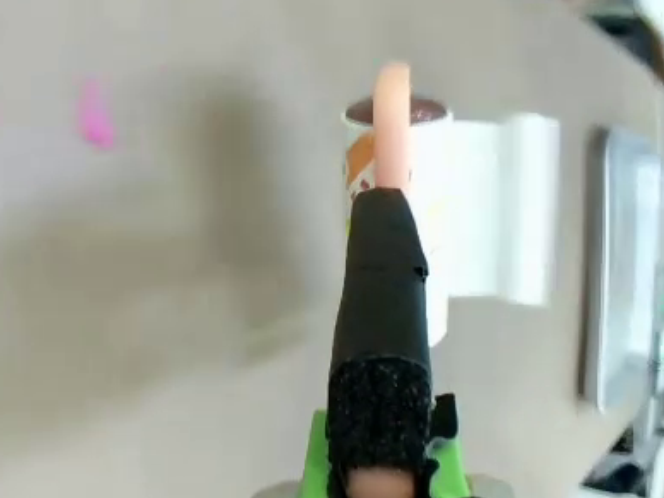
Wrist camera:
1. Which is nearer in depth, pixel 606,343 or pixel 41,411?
Pixel 41,411
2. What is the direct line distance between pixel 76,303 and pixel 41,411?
4.5 centimeters
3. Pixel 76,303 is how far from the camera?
22.7 centimeters
